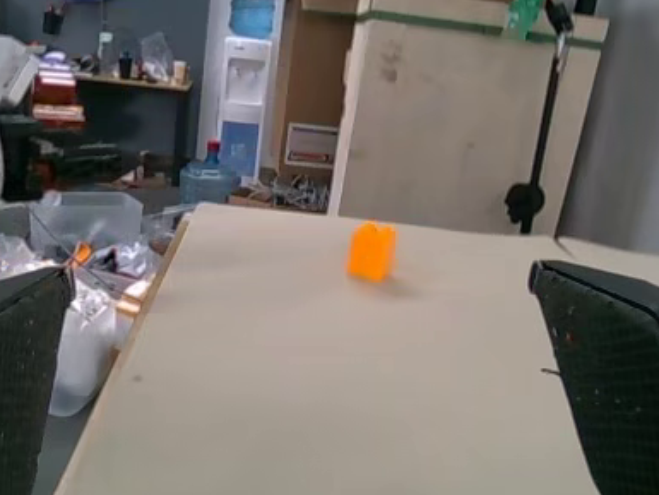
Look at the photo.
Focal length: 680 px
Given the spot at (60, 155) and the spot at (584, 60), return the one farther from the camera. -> It would be the spot at (584, 60).
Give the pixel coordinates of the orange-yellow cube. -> (372, 249)
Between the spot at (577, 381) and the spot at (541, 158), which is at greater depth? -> The spot at (541, 158) is the farther one.
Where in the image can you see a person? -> There isn't a person in this view.
